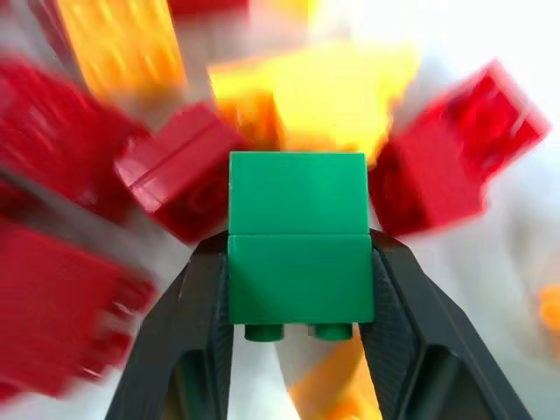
What distance separates the green block from the camera in mm? Digits only.
=> 80
Edge to edge, how wide is the green block in mm? Digits only.
=> 20
So how long's the green block in mm? Digits only.
=> 32
